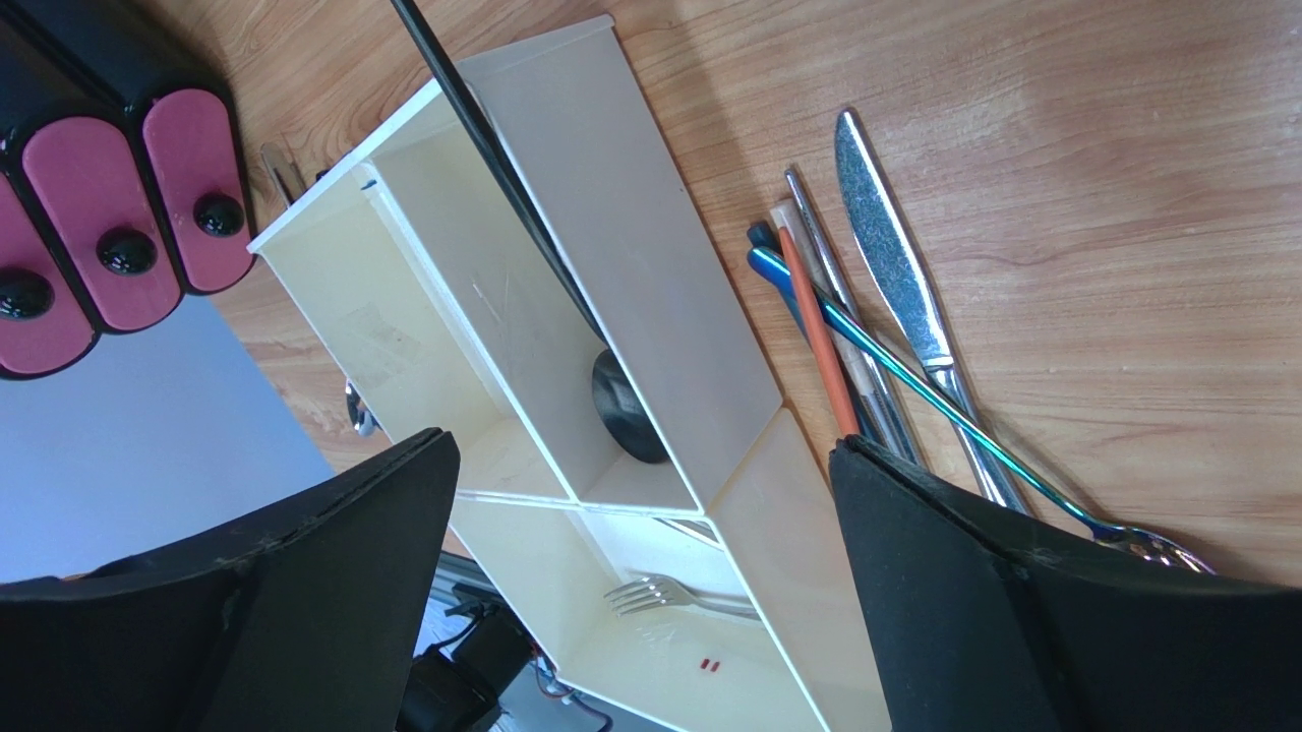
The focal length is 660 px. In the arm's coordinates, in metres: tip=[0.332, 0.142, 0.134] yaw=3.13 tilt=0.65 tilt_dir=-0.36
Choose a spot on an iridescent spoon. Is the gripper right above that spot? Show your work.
Iridescent spoon: pixel (770, 262)
Where the gripper would land: (844, 234)
Gap right in the image ≈ -0.022 m
Gap up in the image ≈ -0.014 m
Image right, in the arm's axes = (cos(yaw), sin(yaw)) = (cos(3.13), sin(3.13)) = (-1.000, 0.012)
Image up, in the arm's axes = (-sin(yaw), cos(yaw)) = (-0.012, -1.000)
Move = gap right · image right + gap up · image up = -0.022 · (-1.000, 0.012) + (-0.014) · (-0.012, -1.000) = (0.022, 0.014) m
Target = tip + move = (0.332, 0.142) + (0.022, 0.014) = (0.354, 0.156) m
Length of the move = √(0.022² + 0.014²) = 0.026 m
Lined up (within 0.02 m)? 0.026 ≥ 0.02, so no
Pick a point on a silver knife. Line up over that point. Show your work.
Silver knife: pixel (888, 250)
Where the gripper would land: (844, 234)
Gap right in the image ≈ 0.016 m
Gap up in the image ≈ -0.001 m
Image right, in the arm's axes = (cos(yaw), sin(yaw)) = (cos(3.13), sin(3.13)) = (-1.000, 0.012)
Image up, in the arm's axes = (-sin(yaw), cos(yaw)) = (-0.012, -1.000)
Move = gap right · image right + gap up · image up = 0.016 · (-1.000, 0.012) + (-0.001) · (-0.012, -1.000) = (-0.016, 0.001) m
Target = tip + move = (0.332, 0.142) + (-0.016, 0.001) = (0.316, 0.143) m
Length of the move = √((-0.016)² + 0.001²) = 0.016 m
Lined up before moving (within 0.02 m)? 0.016 < 0.02, so yes
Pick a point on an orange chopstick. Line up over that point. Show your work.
Orange chopstick: pixel (820, 342)
Where the gripper would land: (844, 234)
Gap right in the image ≈ 0.002 m
Gap up in the image ≈ -0.037 m
Image right, in the arm's axes = (cos(yaw), sin(yaw)) = (cos(3.13), sin(3.13)) = (-1.000, 0.012)
Image up, in the arm's axes = (-sin(yaw), cos(yaw)) = (-0.012, -1.000)
Move = gap right · image right + gap up · image up = 0.002 · (-1.000, 0.012) + (-0.037) · (-0.012, -1.000) = (-0.002, 0.037) m
Target = tip + move = (0.332, 0.142) + (-0.002, 0.037) = (0.330, 0.179) m
Length of the move = √((-0.002)² + 0.037²) = 0.037 m
Lined up before moving (within 0.02 m)? 0.037 ≥ 0.02, so no
